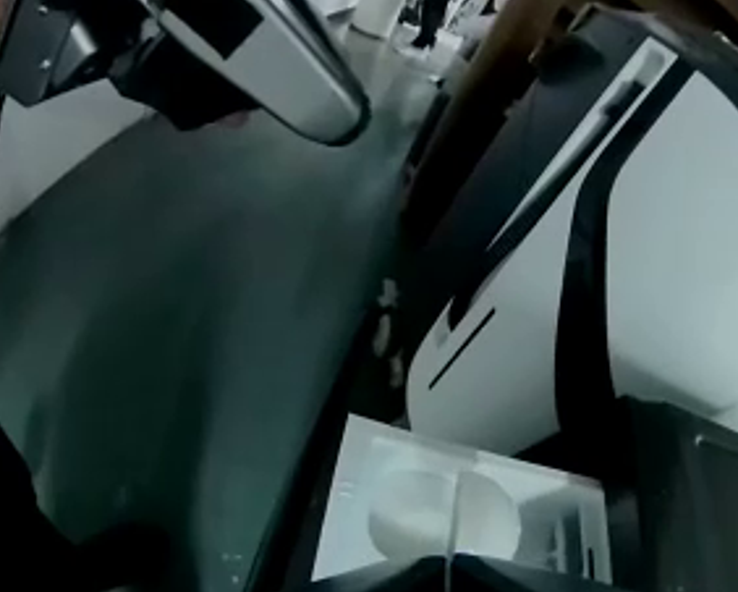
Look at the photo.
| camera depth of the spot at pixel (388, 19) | 3720mm. |
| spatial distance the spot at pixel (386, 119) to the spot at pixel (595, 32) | 2024mm. |
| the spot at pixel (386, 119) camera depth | 2400mm. |
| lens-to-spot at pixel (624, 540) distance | 141mm. |
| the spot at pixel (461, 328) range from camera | 675mm. |
